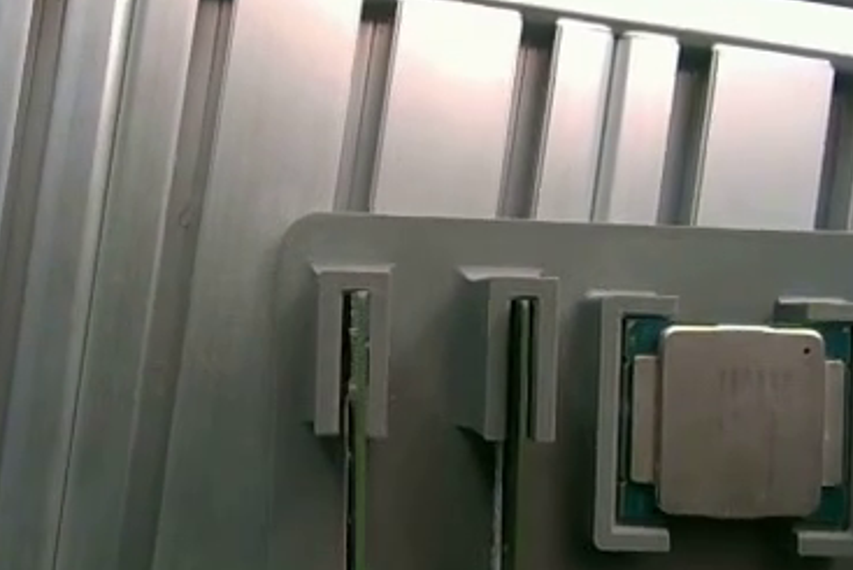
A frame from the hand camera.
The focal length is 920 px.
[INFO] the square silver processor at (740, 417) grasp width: 0.04 m
